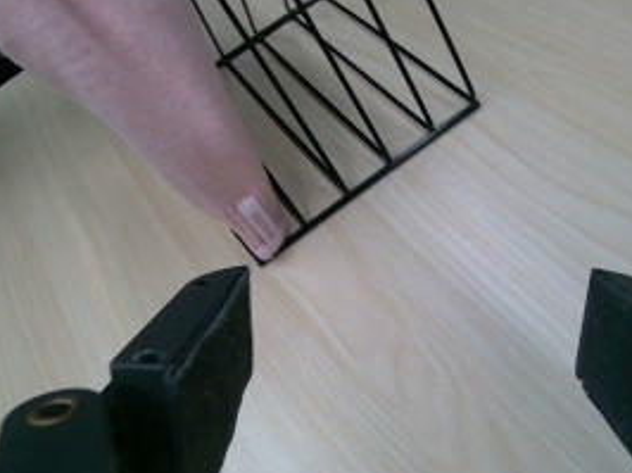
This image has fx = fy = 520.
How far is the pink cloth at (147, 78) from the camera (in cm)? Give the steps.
True span ≈ 5.7 cm
Opposite edges: (109, 126), (196, 19)
Span in the image = √((196 − 109)² + (126 − 19)²) = 138 px
Depth = focal length × true span ÷ span in the image = 520 × 5.7 ÷ 138 = 21.5 cm
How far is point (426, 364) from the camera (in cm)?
24.1
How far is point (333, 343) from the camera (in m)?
0.260
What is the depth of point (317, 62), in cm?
37.1
